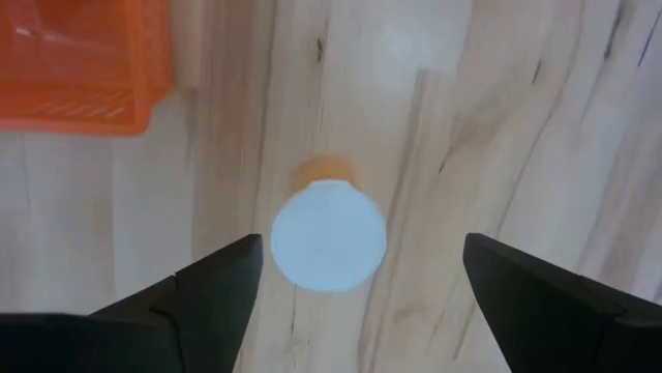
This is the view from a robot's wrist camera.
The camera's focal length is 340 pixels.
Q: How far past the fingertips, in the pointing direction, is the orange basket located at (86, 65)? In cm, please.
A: 7.9 cm
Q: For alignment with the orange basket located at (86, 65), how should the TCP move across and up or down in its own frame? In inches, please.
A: 5.2 in to the left, 2.2 in up
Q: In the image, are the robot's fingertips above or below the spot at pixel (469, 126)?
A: below
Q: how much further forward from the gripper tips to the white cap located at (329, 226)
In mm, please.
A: 18 mm
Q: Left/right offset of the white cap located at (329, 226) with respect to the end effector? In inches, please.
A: 0.5 in to the left
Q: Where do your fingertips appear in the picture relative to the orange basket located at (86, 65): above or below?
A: below
